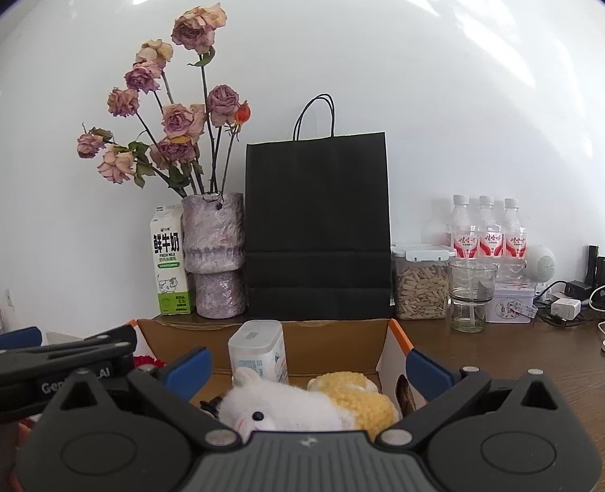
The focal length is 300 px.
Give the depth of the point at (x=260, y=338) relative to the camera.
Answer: Its depth is about 0.258 m.
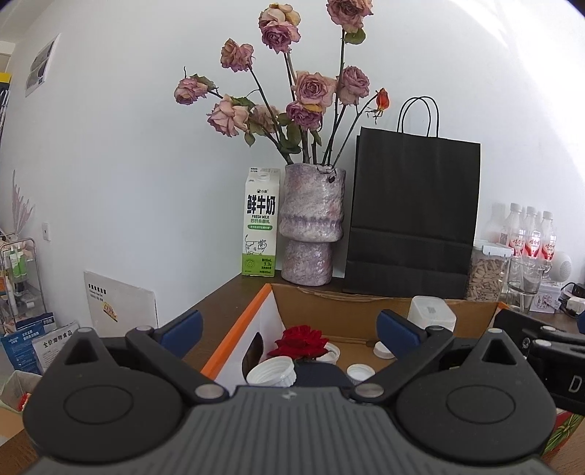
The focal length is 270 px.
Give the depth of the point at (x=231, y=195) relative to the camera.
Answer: Its depth is about 0.682 m.
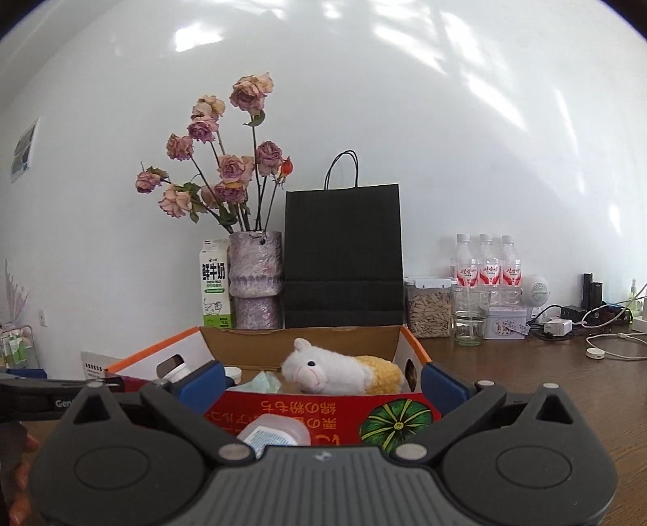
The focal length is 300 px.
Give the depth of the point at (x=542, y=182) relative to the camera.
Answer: Its depth is about 0.623 m.
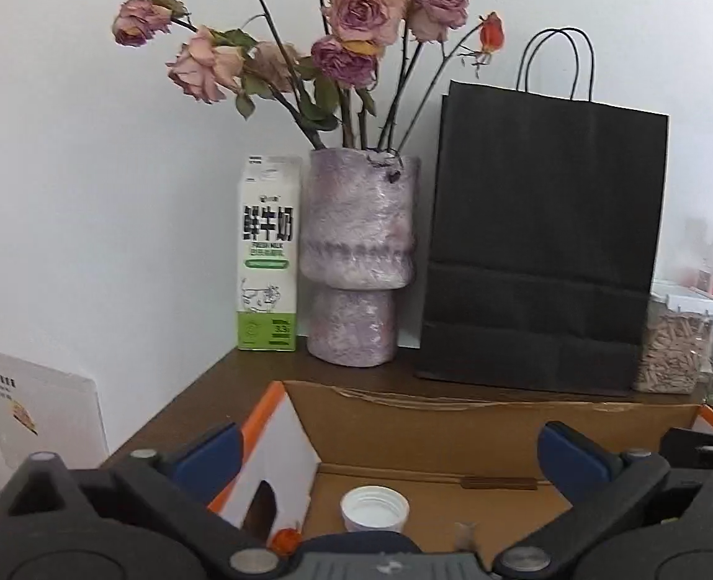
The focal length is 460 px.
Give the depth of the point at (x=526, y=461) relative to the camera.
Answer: Its depth is about 0.309 m.
